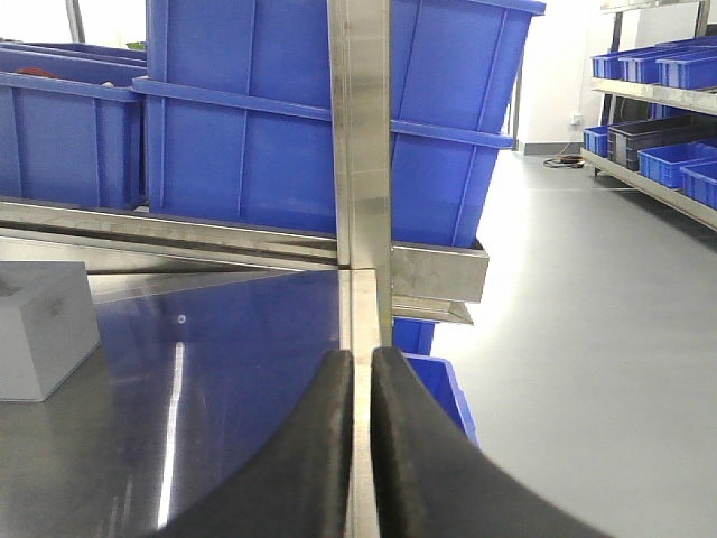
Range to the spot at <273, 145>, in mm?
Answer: 714 mm
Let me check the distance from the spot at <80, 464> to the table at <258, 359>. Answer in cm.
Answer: 15.7 cm
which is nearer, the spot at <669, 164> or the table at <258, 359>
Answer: the table at <258, 359>
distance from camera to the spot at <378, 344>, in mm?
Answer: 495 mm
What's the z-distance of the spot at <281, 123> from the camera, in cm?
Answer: 70.4 cm
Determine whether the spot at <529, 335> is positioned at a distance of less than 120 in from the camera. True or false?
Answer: true
